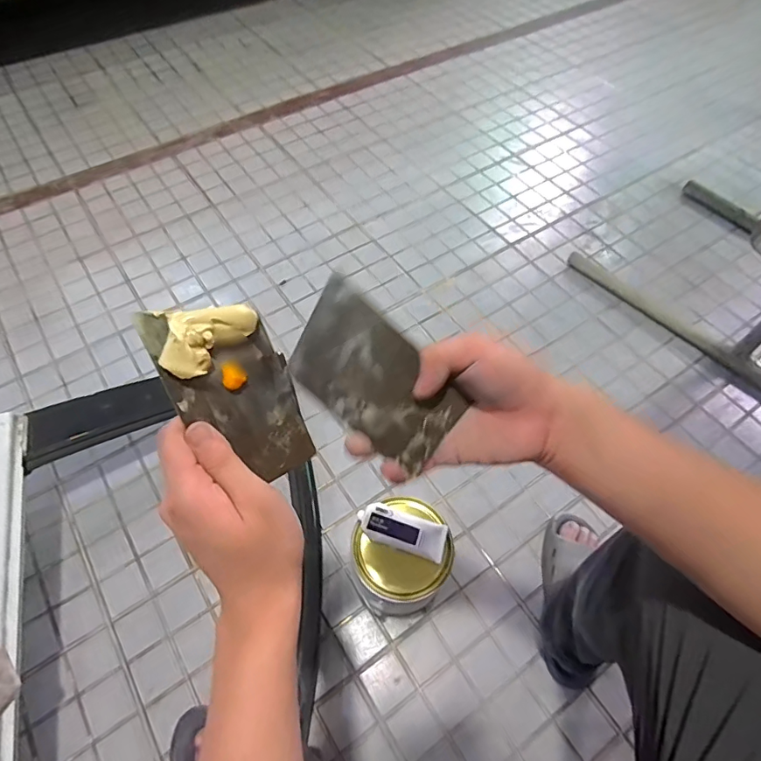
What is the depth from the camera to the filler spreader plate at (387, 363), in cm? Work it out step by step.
Edge pixels: (309, 317), (442, 440)
Actual size across the line of sight ≈ 12.4 cm
Size in the image = sqrt((442 - 309)^2 + (440 - 317)^2) = 181 px
Focal length ≈ 490 px
Distance from the camera = focal length * actual size / size in the image = 490 * 12.4 / 181 = 33.6 cm
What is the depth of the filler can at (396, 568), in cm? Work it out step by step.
Edge pixels: (402, 496), (402, 616)
Actual size across the line of sight ≈ 19.8 cm
Size in the image = 616 - 496 = 120 px
Distance from the camera = focal length * actual size / size in the image = 490 * 19.8 / 120 = 80.8 cm
